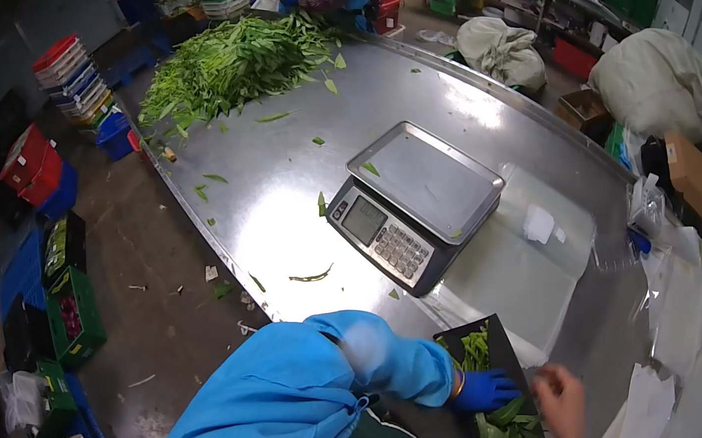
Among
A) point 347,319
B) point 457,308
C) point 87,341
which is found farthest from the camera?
point 87,341

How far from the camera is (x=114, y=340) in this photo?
1.279m

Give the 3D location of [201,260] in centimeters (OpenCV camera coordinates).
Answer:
(-84.6, 23.1, 157.2)

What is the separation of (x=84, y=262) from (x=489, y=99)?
263.3 cm

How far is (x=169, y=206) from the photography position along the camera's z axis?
5.992ft

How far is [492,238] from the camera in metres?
0.684

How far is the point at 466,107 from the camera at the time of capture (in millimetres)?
951

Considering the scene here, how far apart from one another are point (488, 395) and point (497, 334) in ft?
0.434

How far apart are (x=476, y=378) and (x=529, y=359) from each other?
0.200 m

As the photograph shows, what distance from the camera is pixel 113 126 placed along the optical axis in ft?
6.598

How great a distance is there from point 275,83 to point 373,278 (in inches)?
33.67

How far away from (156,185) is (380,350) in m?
2.209

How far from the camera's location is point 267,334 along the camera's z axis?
266mm

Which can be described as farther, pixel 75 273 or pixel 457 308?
pixel 75 273

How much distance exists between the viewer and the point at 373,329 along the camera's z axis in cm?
35.8

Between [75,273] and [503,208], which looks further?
[75,273]

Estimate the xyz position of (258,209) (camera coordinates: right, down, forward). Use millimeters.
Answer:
(-254, -26, 812)

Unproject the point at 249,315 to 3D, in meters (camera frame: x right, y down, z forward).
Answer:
(-0.480, 0.461, 1.340)

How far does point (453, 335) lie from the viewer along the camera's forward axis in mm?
600

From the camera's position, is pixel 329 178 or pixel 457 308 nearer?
pixel 457 308

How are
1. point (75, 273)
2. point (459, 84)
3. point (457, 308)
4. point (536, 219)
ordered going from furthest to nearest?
point (75, 273), point (459, 84), point (536, 219), point (457, 308)

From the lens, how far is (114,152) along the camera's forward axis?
6.693 ft

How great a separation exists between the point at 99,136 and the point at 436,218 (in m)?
2.744
